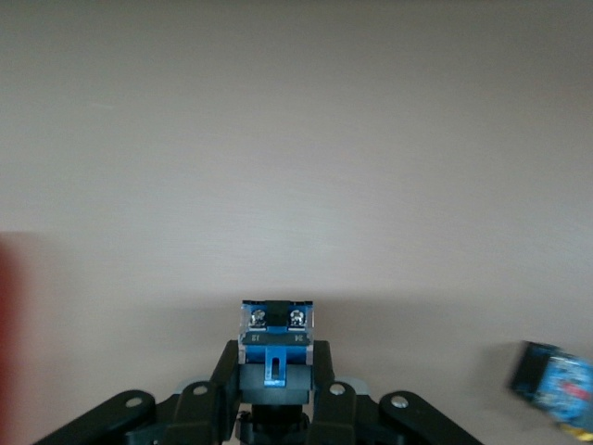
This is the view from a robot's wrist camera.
range to the point at [333, 30] (cm): 25.1
the point at [58, 145] depth (from camera) (cm): 23.5
spatial distance the point at [232, 416] to the point at [418, 327] (cm): 13.8
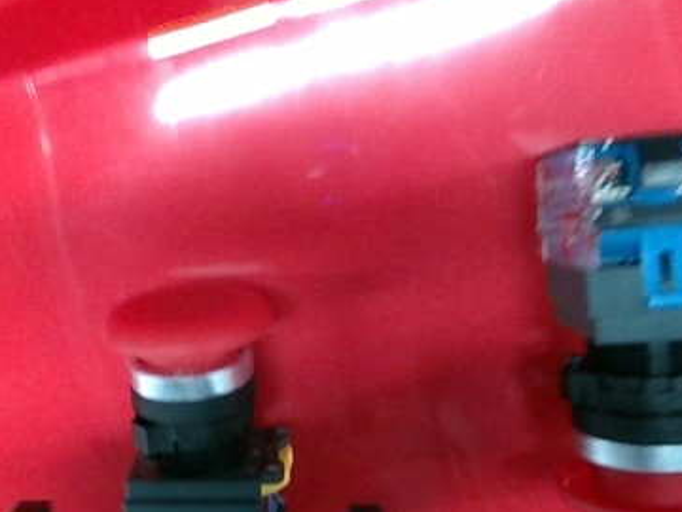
range to the point at [89, 76] (cm): 17.4
the point at [432, 48] depth (from camera) (cm): 17.3
spatial distance the point at [432, 48] to the point at [266, 25] (cm): 3.9
